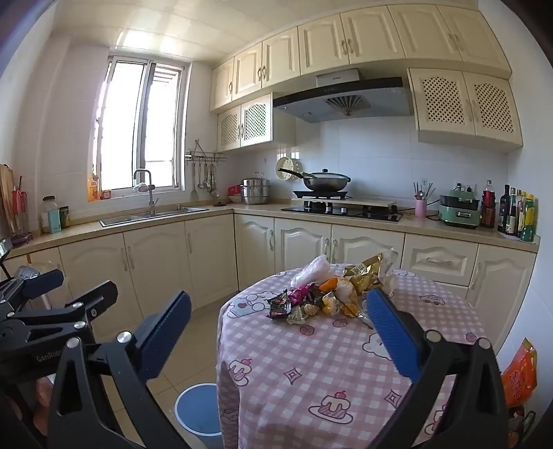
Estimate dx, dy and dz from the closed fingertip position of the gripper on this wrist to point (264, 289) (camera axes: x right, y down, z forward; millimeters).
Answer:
(-37, 106, 379)

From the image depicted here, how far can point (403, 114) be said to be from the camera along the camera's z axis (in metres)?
1.188

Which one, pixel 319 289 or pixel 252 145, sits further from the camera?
pixel 252 145

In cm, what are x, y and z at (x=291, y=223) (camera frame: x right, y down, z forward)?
(7.4, -5.1, 131.6)

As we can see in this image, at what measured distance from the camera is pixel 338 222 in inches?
44.10

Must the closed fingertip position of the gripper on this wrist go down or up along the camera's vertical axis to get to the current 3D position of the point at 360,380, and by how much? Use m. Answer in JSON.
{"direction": "down", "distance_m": 0.167}

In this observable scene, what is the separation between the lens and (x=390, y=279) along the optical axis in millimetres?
448

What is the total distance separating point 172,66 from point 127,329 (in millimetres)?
2364

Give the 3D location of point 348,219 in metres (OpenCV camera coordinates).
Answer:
(0.364, -0.061, 1.080)

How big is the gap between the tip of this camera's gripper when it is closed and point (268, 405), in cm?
19.0

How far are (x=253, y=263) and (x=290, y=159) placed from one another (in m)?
0.978

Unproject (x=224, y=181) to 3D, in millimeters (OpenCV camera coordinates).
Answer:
(-585, -532, 2177)

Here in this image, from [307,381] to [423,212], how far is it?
52.01 inches

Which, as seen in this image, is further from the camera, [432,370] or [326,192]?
[326,192]

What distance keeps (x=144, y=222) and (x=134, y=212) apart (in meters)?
0.570

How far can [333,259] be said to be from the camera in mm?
1181

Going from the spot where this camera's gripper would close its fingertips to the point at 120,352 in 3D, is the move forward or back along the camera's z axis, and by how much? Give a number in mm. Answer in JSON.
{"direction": "back", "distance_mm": 76}

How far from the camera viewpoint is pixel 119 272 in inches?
37.91

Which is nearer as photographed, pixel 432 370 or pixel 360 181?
pixel 432 370

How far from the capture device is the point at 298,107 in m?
1.326

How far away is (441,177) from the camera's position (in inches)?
44.92

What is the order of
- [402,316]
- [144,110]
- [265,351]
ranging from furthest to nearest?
[144,110] → [265,351] → [402,316]

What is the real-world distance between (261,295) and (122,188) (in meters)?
1.653

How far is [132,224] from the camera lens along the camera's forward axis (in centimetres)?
101.2

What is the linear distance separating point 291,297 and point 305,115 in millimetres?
1534

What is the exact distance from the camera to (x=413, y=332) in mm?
70

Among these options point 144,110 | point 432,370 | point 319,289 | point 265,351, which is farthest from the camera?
point 144,110
